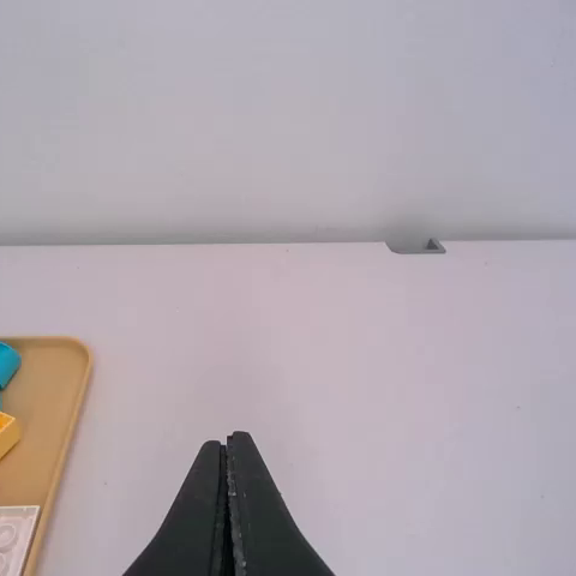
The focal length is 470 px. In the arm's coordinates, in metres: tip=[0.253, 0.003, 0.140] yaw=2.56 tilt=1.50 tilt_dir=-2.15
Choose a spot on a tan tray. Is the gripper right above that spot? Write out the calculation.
Tan tray: pixel (43, 395)
Spot straight below the gripper: below the picture
Error right in the picture ≈ -0.137 m
Error up in the picture ≈ 0.201 m
Picture right, in the arm's axes = (cos(yaw), sin(yaw)) = (cos(2.56), sin(2.56)) = (-0.836, 0.549)
Picture up, in the arm's axes = (-sin(yaw), cos(yaw)) = (-0.549, -0.836)
Move = error right × picture right + error up × picture up = -0.137 × (-0.836, 0.549) + 0.201 × (-0.549, -0.836) = (0.004, -0.243) m
New position = tip + move = (0.253, 0.003) + (0.004, -0.243) = (0.257, -0.240) m
Length of the move = √(0.004² + (-0.243)²) = 0.243 m
Lined up (within 0.02 m)? 0.243 ≥ 0.02, so no
